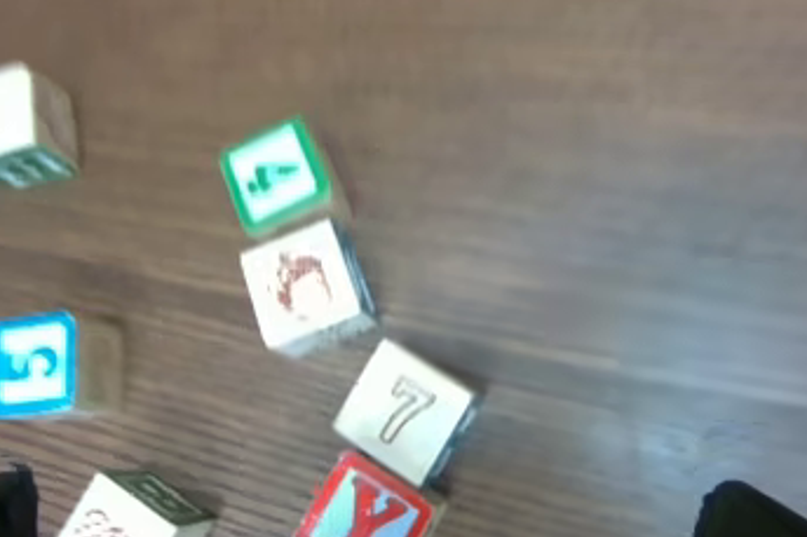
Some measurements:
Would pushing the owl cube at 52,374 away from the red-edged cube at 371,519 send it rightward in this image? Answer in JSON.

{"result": "no"}

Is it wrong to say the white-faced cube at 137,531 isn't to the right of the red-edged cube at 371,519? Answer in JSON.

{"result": "no"}

